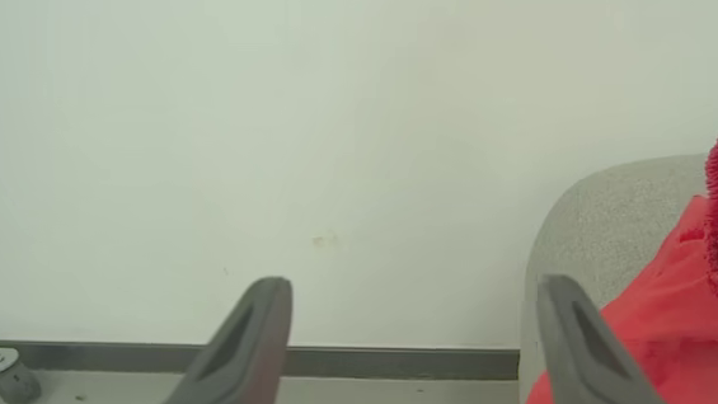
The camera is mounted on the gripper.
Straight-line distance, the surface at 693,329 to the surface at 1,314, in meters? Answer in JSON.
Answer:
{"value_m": 0.876}
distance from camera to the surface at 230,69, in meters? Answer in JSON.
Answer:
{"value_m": 0.638}
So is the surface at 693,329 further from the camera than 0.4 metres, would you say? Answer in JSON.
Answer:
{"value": false}
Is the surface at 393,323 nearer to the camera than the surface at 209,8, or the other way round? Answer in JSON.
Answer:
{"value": "surface at 209,8"}
